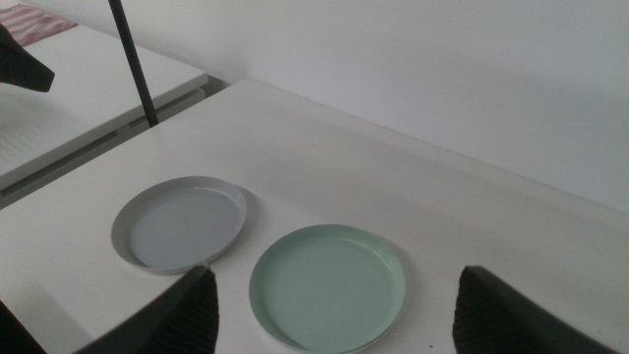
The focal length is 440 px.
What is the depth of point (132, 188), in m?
0.717
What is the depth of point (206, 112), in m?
0.886
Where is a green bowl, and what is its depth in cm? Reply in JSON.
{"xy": [327, 285], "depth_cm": 54.0}
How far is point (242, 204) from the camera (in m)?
0.648
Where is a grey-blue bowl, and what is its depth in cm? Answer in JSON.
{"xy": [182, 221], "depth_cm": 64.6}
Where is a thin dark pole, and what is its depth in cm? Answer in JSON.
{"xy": [133, 59], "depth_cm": 79.9}
